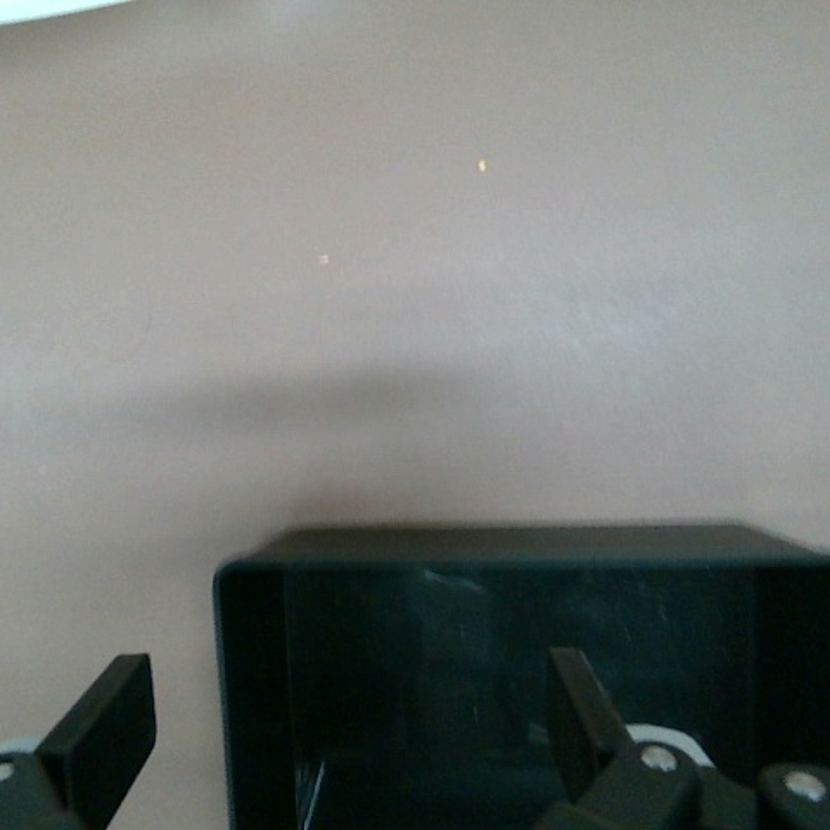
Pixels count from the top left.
[request] Distance from the end of the fingers to the box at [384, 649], please. Give it in millimetres. No need to be exact.
[reply] Looks like 287 millimetres.
